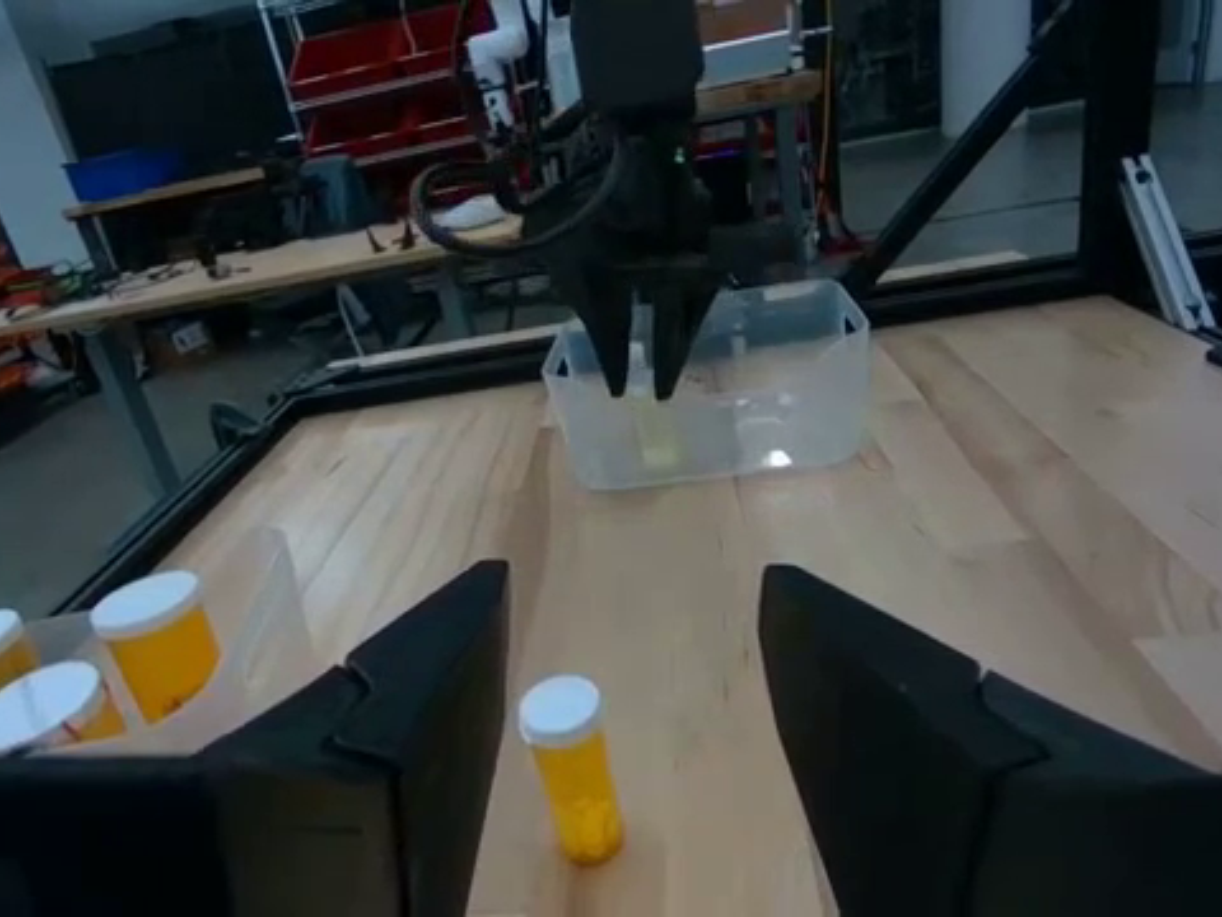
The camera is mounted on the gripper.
Let me know the depth of the mid-table bottle. -> 262 mm.
width of the mid-table bottle? -> 23 mm.
